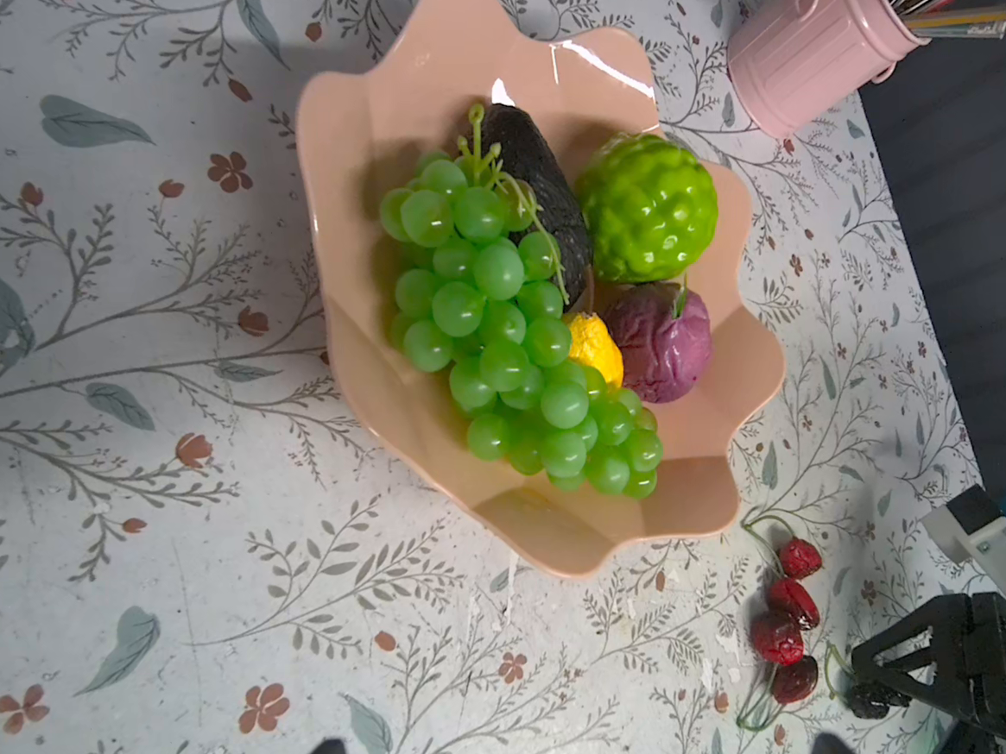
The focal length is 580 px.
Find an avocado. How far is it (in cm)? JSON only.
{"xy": [509, 125], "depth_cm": 25.6}
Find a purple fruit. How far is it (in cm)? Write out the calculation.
Location: (664, 344)
Endpoints: (645, 285), (681, 396)
Apparent span = √((681 − 645)² + (396 − 285)²) = 117 px
Physical span ≈ 5.5 cm
Depth = focal length × physical span ÷ apparent span = 580 × 5.5 ÷ 117 = 27.3 cm
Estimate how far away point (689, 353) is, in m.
0.283
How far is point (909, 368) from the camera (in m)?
0.552
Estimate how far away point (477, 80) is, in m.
0.273
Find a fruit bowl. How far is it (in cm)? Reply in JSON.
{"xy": [382, 115], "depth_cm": 23.7}
